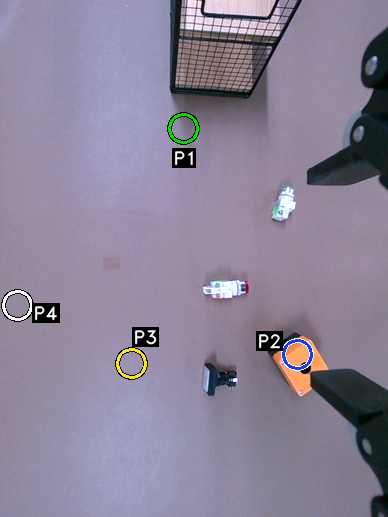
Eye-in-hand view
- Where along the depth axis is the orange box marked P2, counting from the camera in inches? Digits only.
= 21.7
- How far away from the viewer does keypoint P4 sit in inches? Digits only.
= 21.8
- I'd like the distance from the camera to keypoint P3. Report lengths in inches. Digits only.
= 22.8
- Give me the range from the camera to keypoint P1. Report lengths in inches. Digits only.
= 23.6
